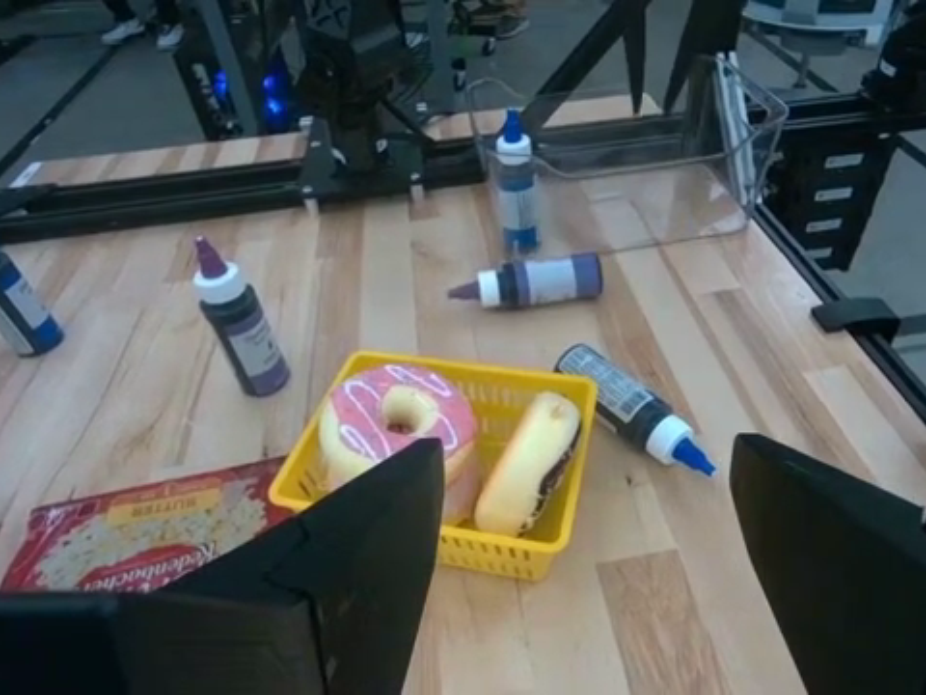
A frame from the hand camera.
> What depth does the camera see the cream pastry at (525, 460) at? Round it.
12 inches
> pointing line of jaws within 2 inches of the cream pastry at (525, 460)
Write 1 for yes and 0 for no.
0
